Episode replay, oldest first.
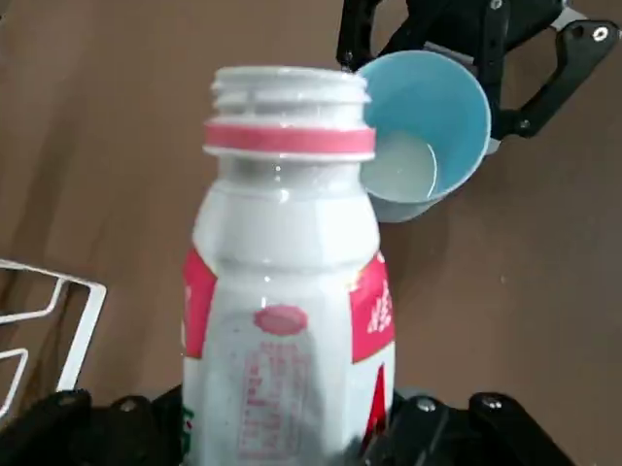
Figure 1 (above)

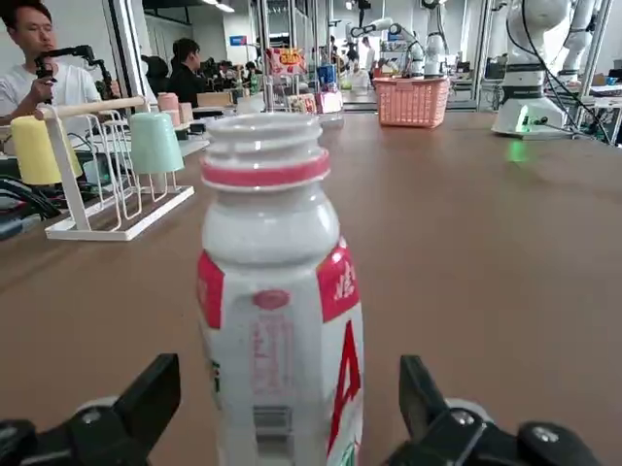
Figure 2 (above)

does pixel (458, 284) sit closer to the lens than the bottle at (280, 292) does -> no
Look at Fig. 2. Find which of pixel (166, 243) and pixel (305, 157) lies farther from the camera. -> pixel (166, 243)
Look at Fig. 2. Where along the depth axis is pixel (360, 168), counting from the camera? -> 87.0cm
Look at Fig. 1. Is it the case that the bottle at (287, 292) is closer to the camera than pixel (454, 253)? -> yes
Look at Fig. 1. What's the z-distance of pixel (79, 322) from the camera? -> 25.6cm
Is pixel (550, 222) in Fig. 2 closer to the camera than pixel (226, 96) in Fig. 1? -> no
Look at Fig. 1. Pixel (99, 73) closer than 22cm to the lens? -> no
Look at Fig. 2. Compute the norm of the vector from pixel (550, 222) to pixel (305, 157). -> 54.5cm
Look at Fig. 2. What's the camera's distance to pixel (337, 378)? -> 12.6cm
